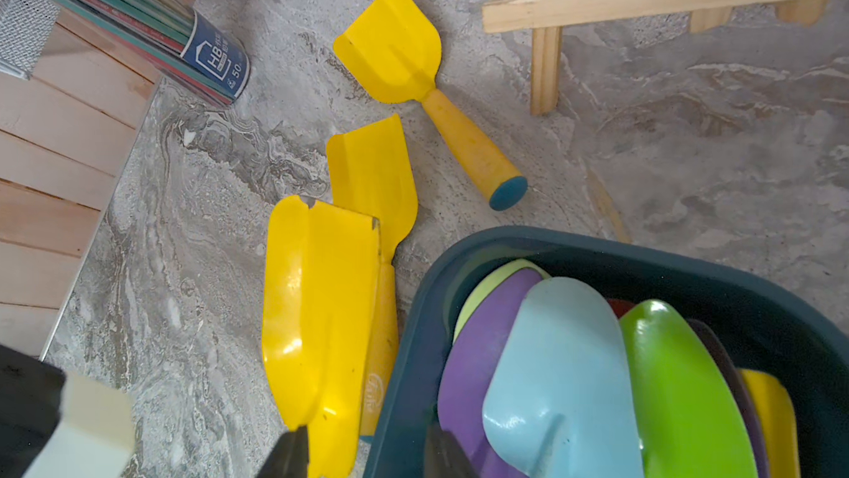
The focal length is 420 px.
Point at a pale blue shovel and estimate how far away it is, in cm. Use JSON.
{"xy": [557, 415], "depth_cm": 18.6}
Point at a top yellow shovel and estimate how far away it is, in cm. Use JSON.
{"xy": [391, 50], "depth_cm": 34.2}
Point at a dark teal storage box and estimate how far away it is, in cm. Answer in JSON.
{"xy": [777, 337], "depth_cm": 16.5}
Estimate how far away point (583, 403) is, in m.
0.179
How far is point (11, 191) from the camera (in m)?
0.505
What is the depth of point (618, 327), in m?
0.171
